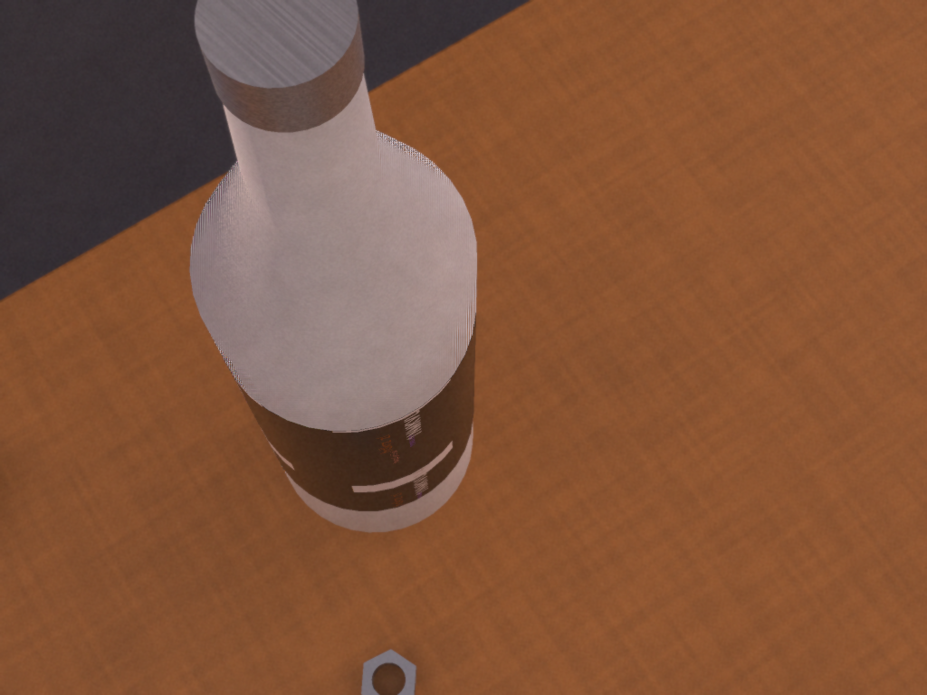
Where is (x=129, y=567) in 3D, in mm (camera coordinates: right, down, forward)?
(-128, 84, 516)

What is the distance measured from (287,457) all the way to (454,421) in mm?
57

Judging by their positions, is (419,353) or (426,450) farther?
(426,450)

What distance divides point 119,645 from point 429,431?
176 millimetres

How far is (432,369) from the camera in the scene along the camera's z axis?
35.8 centimetres

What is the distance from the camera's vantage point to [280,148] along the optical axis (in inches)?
10.48

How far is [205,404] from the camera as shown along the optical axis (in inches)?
21.12

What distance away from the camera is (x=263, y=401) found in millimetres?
372

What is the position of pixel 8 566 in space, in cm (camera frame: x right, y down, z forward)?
(-17.4, 8.4, 51.6)

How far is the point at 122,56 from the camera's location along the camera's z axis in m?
0.936

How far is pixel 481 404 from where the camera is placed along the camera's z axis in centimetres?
53.6

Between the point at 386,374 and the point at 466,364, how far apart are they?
0.059 meters

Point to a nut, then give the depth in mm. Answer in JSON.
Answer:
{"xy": [384, 661], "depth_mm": 494}

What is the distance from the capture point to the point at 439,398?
0.388 m

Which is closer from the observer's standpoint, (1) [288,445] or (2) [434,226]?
(2) [434,226]

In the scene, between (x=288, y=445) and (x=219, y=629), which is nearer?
(x=288, y=445)

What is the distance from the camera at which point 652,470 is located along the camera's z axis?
20.78 inches
